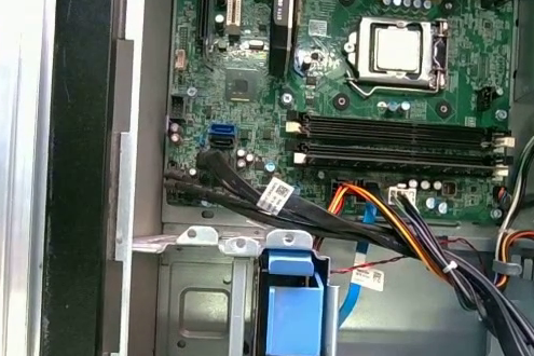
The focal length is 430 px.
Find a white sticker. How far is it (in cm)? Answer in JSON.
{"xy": [277, 192], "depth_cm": 22.9}
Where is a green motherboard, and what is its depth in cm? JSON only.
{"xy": [224, 82], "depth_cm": 29.7}
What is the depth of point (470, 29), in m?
0.31
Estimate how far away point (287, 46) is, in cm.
23.4
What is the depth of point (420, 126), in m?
0.30
